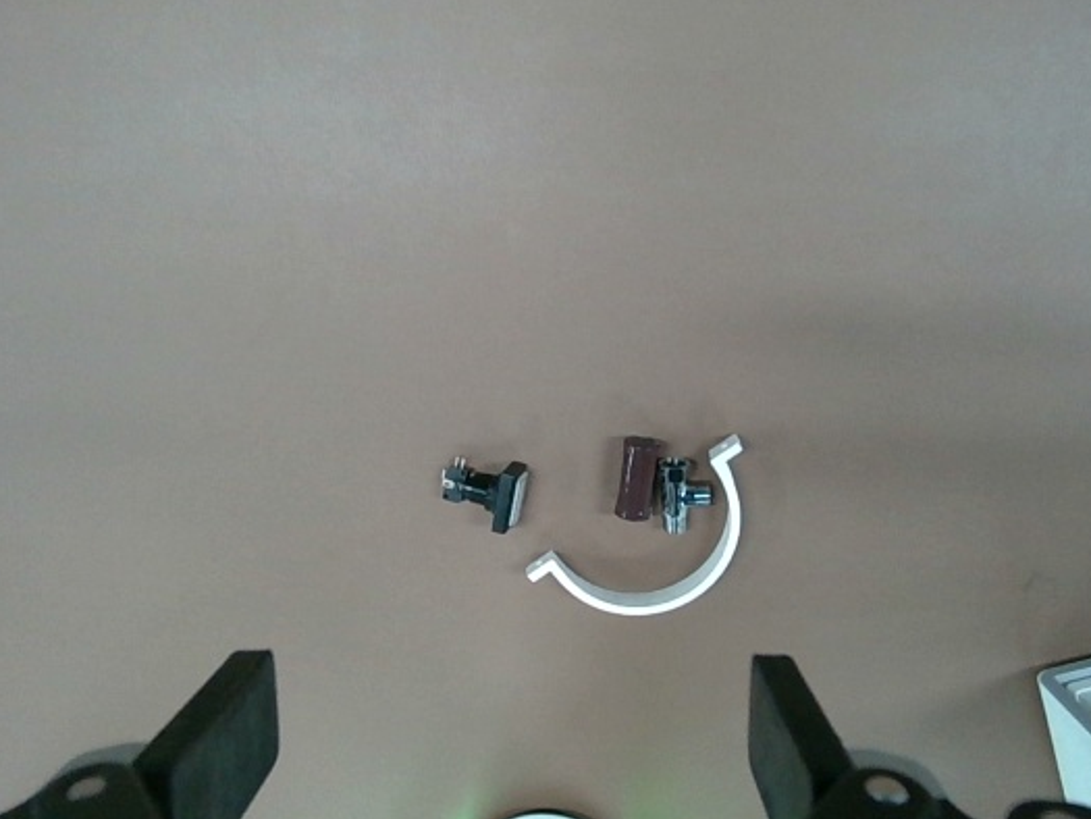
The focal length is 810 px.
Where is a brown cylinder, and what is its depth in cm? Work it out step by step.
Position in the image: (643, 450)
Edges: (633, 521), (644, 436)
Size in the image = sqrt((644 - 633)^2 + (521 - 436)^2) = 86 px
Physical size ≈ 6.6 cm
Distance = focal length * physical size / size in the image = 810 * 6.6 / 86 = 62.2 cm
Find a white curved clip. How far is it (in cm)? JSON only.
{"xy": [624, 603], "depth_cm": 65.2}
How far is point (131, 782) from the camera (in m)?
0.112
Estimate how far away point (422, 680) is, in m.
0.698
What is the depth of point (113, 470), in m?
0.667
